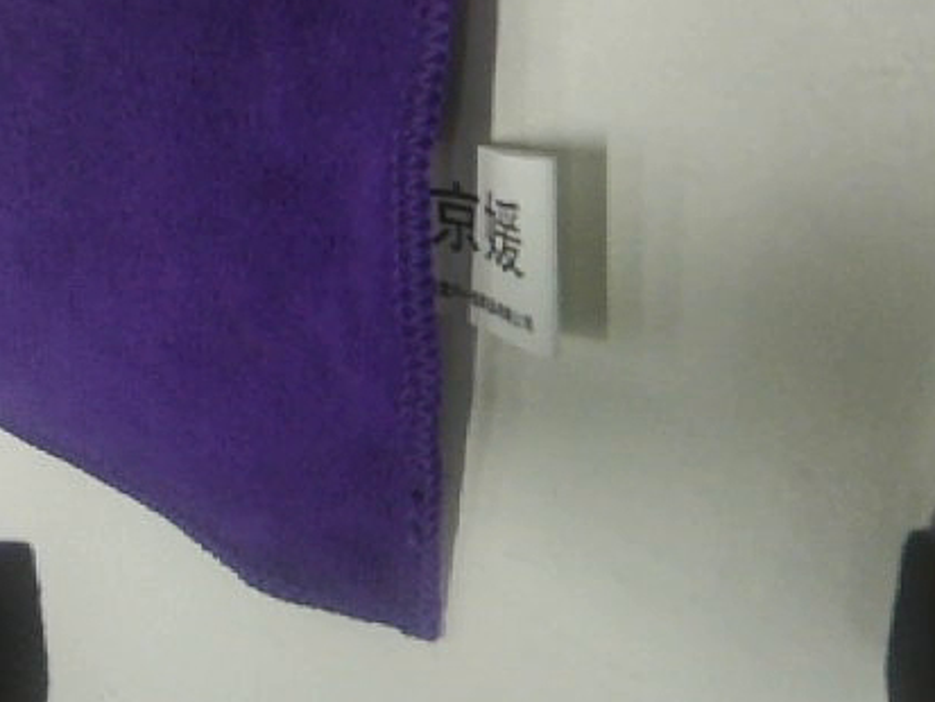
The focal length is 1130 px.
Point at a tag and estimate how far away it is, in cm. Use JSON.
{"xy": [499, 227], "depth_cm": 13.3}
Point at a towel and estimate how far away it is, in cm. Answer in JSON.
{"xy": [91, 80], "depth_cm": 16.9}
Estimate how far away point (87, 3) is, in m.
0.164
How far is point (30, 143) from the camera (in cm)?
18.2
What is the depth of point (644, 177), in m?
0.123
